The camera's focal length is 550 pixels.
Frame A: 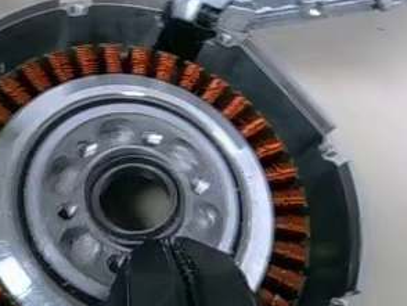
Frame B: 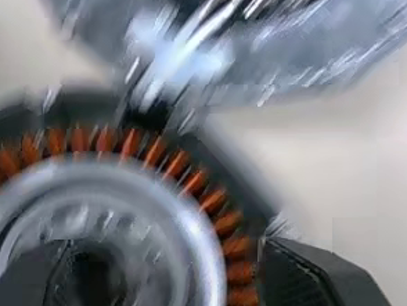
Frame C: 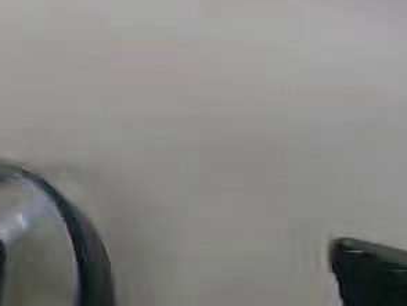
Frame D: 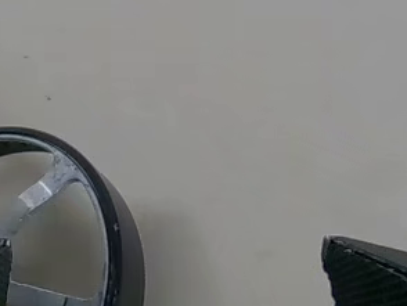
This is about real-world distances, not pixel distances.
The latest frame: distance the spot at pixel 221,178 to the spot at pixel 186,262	29 mm
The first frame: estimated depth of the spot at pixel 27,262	97 mm
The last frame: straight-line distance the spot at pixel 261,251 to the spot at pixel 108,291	54 mm
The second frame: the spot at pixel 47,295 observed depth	73 mm
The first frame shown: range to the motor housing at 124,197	111 mm
